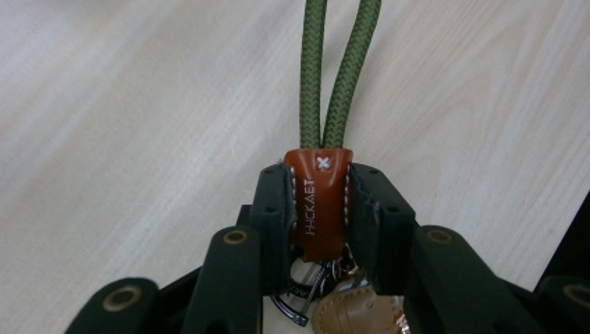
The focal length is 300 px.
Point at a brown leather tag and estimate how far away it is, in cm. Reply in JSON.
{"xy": [317, 164], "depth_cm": 9.0}
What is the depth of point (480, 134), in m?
0.128
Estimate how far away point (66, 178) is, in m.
0.118
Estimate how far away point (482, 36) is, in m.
0.134
